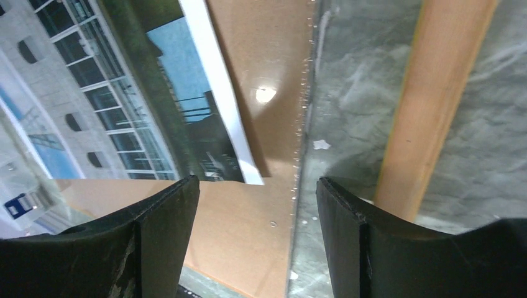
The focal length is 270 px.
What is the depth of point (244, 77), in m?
0.137
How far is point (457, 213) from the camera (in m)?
0.126
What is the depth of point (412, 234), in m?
0.067
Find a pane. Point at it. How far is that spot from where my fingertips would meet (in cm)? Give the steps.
Where the fingertips would meet: pixel (257, 181), depth ≈ 14.9 cm
Pane: pixel (112, 117), depth ≈ 20.4 cm
Forward = object depth - fingertip depth = 20.4 - 14.9 = 5.5 cm
Right of the fingertips ≈ -11.3 cm
Down from the fingertips ≈ -4.2 cm
Distance = √(forward² + right² + down²) = √(5.5² + (-11.3)² + (-4.2)²) = 13.3 cm
